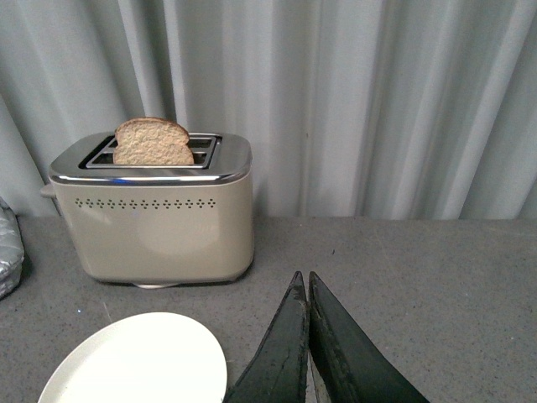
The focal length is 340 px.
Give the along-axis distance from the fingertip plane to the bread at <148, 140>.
roughly 33.3 cm
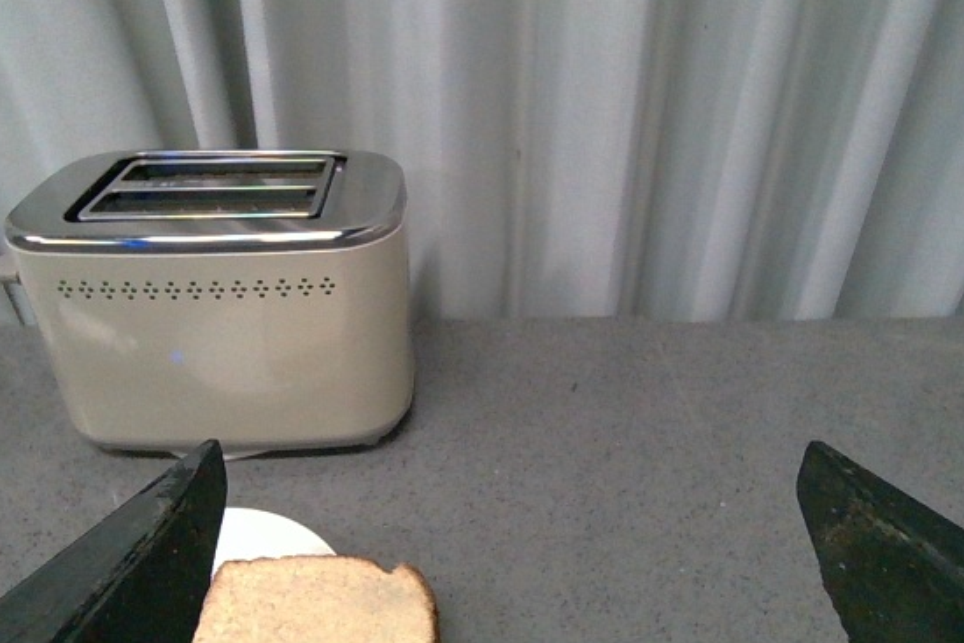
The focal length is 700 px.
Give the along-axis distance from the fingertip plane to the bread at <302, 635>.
roughly 14.9 cm
